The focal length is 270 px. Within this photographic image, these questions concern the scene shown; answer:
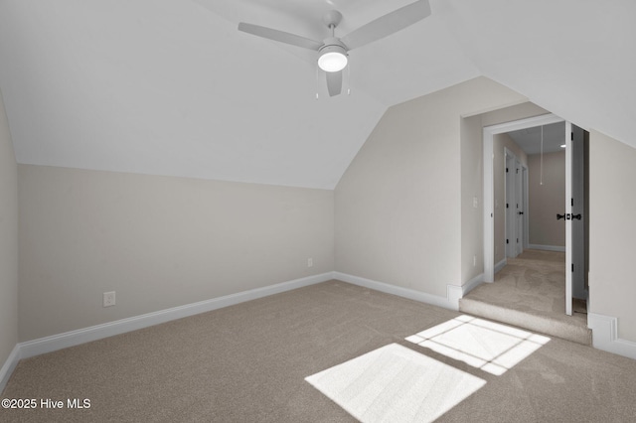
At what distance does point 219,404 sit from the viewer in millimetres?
1591

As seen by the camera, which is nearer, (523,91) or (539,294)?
(523,91)

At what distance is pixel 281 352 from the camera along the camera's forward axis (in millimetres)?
2189

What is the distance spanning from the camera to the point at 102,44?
1808 mm

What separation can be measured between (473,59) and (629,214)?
5.69 ft

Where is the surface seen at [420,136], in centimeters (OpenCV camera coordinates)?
(127, -93, 336)

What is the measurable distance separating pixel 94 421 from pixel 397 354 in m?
1.93

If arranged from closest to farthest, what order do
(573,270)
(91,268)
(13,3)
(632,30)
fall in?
1. (632,30)
2. (13,3)
3. (91,268)
4. (573,270)

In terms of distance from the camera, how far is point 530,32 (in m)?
1.29

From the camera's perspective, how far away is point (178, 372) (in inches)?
74.7

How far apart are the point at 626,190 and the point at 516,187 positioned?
161 inches

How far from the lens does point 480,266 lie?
360 centimetres

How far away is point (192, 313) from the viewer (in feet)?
9.67

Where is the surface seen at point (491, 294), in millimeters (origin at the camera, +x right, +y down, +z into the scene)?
(1994, 954, 3127)

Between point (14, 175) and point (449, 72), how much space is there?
388cm

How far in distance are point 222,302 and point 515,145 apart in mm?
6305

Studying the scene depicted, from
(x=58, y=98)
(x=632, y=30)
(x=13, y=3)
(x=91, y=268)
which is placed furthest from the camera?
(x=91, y=268)

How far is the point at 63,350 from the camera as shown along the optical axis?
2.20 meters

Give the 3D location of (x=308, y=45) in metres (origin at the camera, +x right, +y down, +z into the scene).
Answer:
(-0.07, -1.16, 1.89)

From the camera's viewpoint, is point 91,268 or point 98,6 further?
point 91,268

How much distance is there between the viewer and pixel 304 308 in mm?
3158

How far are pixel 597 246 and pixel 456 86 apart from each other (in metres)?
2.01

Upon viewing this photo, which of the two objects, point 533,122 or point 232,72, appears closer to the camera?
point 232,72
